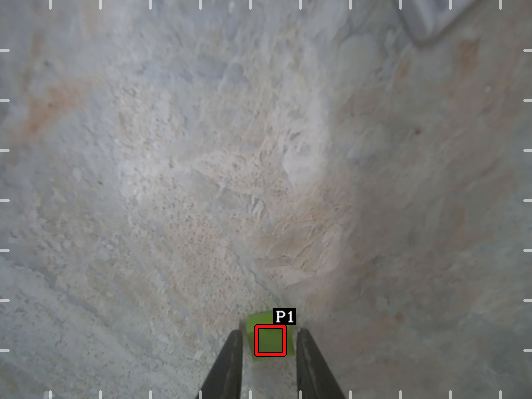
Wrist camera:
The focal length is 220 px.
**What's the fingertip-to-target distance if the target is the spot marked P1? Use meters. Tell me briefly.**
Looks like 0.003 metres.

